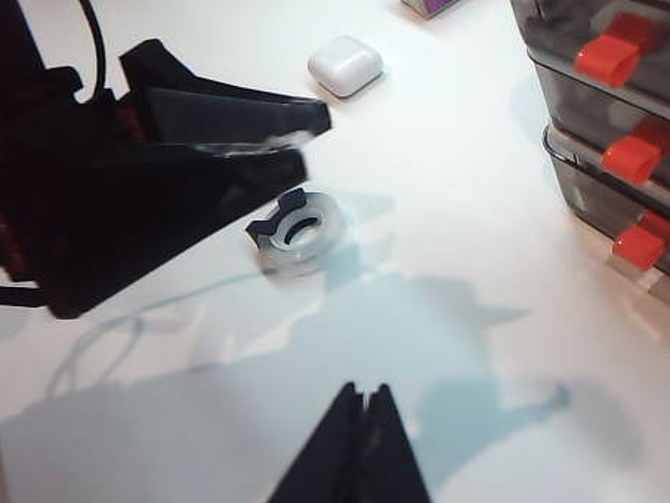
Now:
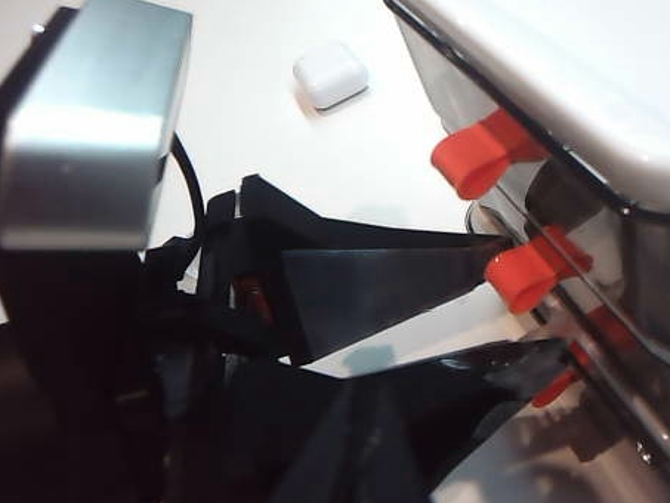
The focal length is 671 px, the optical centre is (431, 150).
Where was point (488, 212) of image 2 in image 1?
[566, 132]
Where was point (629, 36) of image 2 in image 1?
out of view
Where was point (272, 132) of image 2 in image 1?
hidden
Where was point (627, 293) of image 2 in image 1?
out of view
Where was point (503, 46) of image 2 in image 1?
out of view
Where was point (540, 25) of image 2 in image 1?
out of view
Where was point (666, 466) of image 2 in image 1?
out of view
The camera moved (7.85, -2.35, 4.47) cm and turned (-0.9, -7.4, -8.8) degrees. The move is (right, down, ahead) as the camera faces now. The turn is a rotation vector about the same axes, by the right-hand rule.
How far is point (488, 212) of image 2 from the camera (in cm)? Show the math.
Match in image 1: (566, 132)
Lens distortion: small
With the camera's turn undone = (566, 132) rotated by (0.9, 7.4, 8.8) degrees = (661, 149)
Shift in x = 661 − 488 = 173 px
Pixels from centre = 661 − 431 = 230 px
Depth = (focal length × move right − pixels from centre × move ahead) / shift = (671 × 7.85 − 230 × 4.47) / 173 = (5267.35 − 1028.1) / 173 = 4239.25 / 173 = 24.5 cm
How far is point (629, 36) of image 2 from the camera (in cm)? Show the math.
Match in image 1: out of view, so can't triangulate
Depth by eye ≈ 13.0 cm
